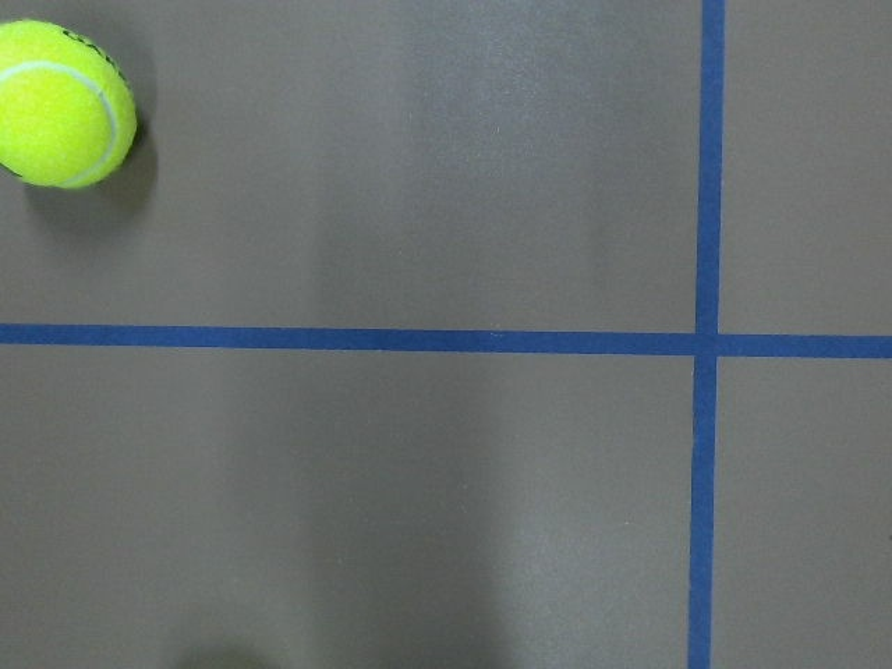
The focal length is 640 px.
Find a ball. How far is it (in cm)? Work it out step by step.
Pixel: (66, 98)
Opposite edges: (68, 29), (68, 187)
Span in pixels = 187 − 29 = 158 px
Actual span ≈ 6.4 cm
Distance = focal length × actual span / span in pixels = 640 × 6.4 / 158 = 25.9 cm
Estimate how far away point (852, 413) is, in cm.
28.5
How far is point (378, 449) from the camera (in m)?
0.30
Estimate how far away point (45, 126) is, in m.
0.26
